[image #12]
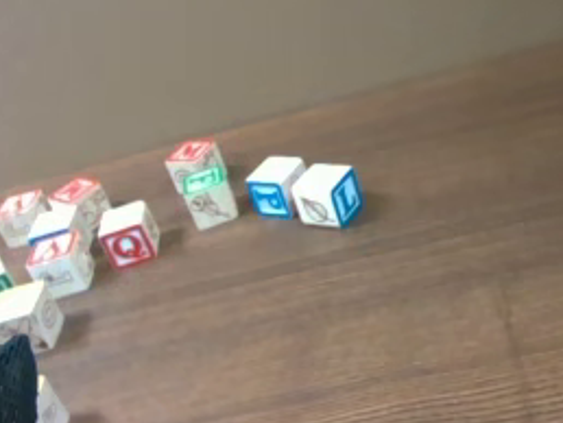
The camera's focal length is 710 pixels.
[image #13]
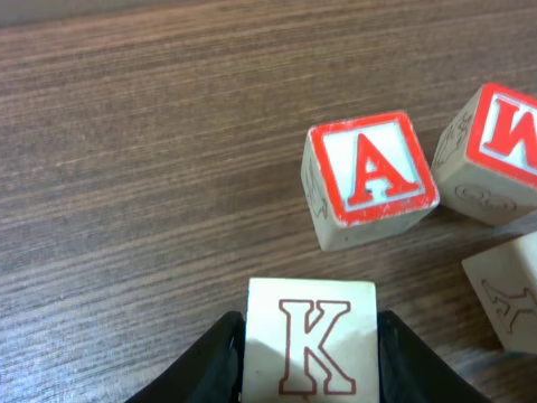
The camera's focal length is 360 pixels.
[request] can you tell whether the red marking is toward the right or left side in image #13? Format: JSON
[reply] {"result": "right"}
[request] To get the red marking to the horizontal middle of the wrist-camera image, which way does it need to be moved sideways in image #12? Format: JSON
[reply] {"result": "right"}
